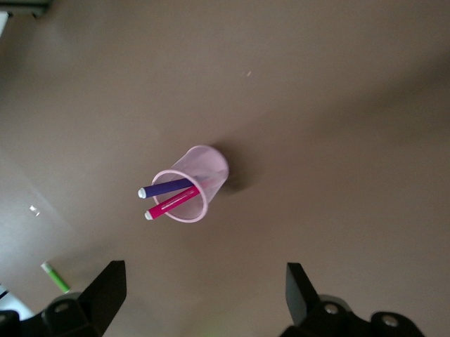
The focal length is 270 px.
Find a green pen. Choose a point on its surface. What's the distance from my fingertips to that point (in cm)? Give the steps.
Where the fingertips would meet: pixel (208, 268), depth: about 16.4 cm
Green pen: pixel (46, 266), depth: about 88.9 cm
Ahead = object depth - fingertip depth = 88.9 - 16.4 = 72.5 cm
Right of the fingertips: about -58.6 cm
Down from the fingertips: about 26.1 cm
Distance = sqrt(ahead^2 + right^2 + down^2) = sqrt(72.5^2 + (-58.6)^2 + 26.1^2) = 96.8 cm
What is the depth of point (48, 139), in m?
0.585
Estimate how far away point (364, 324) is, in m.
0.103
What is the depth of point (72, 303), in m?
0.109
